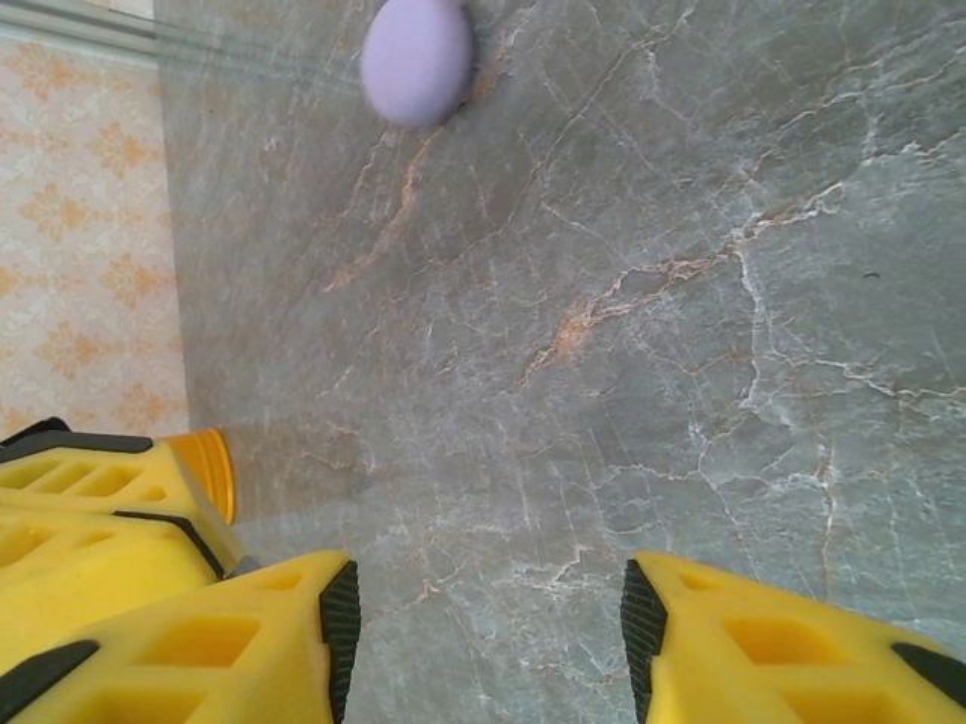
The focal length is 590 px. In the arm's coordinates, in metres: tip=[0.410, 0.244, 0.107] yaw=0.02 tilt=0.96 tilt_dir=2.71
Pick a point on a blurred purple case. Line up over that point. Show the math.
Blurred purple case: pixel (417, 58)
Spot straight below the gripper: (765, 477)
Offset right in the image ≈ -0.120 m
Offset up in the image ≈ 0.133 m
Image right, in the arm's axes = (cos(yaw), sin(yaw)) = (cos(0.02), sin(0.02)) = (1.000, 0.020)
Image up, in the arm's axes = (-sin(yaw), cos(yaw)) = (-0.020, 1.000)
Move = offset right · image right + offset up · image up = -0.120 · (1.000, 0.020) + 0.133 · (-0.020, 1.000) = (-0.123, 0.131) m
New position = tip + move = (0.410, 0.244) + (-0.123, 0.131) = (0.287, 0.375) m
Distance to move = √((-0.123)² + 0.131²) = 0.180 m
Lined up before moving (within 0.02 m)? 0.180 ≥ 0.02, so no
